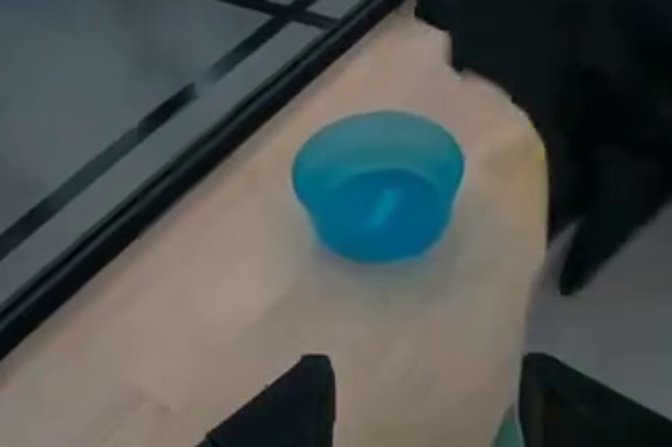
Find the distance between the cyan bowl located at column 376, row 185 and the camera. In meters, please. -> 0.502 m
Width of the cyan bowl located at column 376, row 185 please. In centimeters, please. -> 11.6 cm
